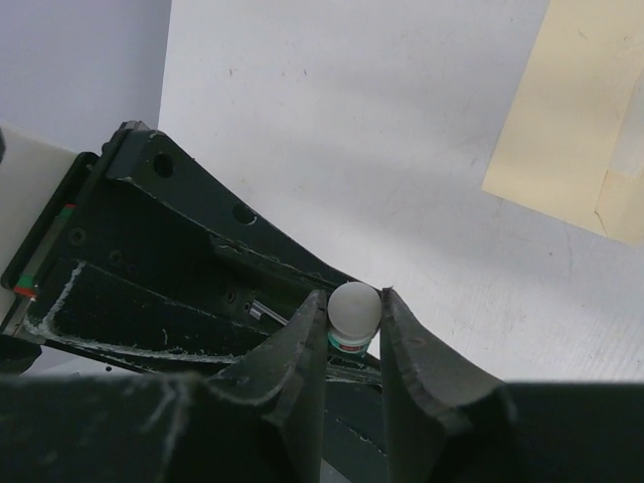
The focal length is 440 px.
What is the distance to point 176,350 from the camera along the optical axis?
14.5 centimetres

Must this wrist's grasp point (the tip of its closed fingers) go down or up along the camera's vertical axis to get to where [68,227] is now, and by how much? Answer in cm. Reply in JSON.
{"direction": "up", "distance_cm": 2.3}

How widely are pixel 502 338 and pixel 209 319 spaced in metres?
0.308

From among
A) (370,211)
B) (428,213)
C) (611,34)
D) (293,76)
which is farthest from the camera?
(293,76)

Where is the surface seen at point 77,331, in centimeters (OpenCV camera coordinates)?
(-6.9, 2.6, 12.8)

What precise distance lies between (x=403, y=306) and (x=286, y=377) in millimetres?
55

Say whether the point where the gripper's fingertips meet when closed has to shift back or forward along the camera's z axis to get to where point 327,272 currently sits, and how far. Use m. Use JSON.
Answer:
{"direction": "forward", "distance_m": 0.022}

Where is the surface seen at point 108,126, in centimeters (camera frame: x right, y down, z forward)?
(-34.0, -18.4, 72.4)

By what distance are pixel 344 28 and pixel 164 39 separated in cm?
38.6

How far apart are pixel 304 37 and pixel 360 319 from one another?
1.457 feet

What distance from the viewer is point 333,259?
0.498 m

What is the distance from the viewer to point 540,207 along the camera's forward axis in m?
0.346

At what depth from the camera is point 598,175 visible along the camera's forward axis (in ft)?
1.036

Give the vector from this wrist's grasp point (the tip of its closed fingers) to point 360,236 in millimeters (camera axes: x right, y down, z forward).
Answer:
(31, -24, 321)

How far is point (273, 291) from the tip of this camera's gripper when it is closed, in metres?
0.045

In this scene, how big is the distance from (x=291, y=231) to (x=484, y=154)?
25.2 centimetres

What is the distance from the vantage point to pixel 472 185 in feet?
1.260

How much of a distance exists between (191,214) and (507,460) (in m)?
0.139

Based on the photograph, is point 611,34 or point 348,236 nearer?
point 611,34

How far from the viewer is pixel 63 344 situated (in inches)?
5.58

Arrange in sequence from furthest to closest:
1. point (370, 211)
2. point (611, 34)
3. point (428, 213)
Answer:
1. point (370, 211)
2. point (428, 213)
3. point (611, 34)

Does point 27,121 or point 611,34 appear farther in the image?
point 27,121

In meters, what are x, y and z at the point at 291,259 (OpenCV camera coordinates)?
(-0.011, 0.007, 0.168)

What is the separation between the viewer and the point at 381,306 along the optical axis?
0.133m

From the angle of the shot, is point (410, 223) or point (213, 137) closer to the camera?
point (410, 223)

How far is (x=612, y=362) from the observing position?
0.320 metres

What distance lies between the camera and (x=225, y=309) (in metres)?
0.180
